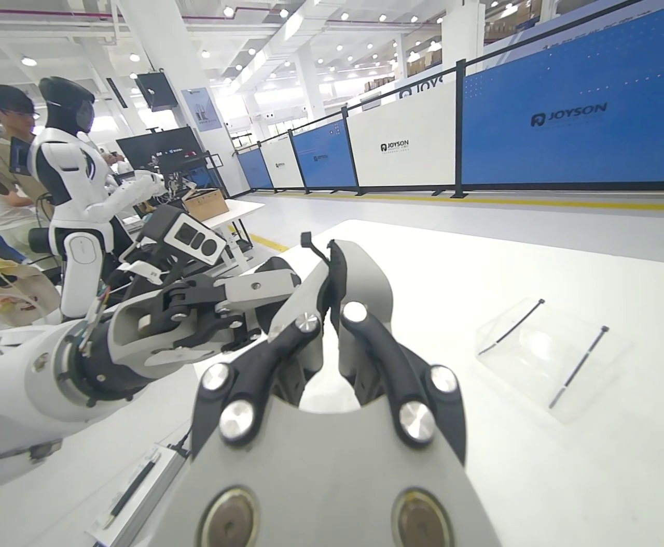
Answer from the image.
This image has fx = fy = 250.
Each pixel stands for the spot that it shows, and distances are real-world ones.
Operator: How distant is the point at 467,46 from the point at 396,245?
Robot: 16.2 feet.
Operator: Tell me which of the point at 516,55 and the point at 467,46 sits nearer to the lens.
Robot: The point at 516,55.
Operator: Need the farther of the point at 72,497 and the point at 396,245 from the camera.
Robot: The point at 72,497.
Operator: Who's closer to the camera, the point at 210,90 or the point at 294,337?
Robot: The point at 294,337.
Operator: The point at 313,195 is how far from the point at 210,90?
Robot: 10.3 feet.
Operator: Could you estimate how far the point at 313,195 is from the camera?
Robot: 12.9 feet.
Operator: Judging from the image, how far is the point at 516,55 from the point at 294,337?
Robot: 8.7 feet.
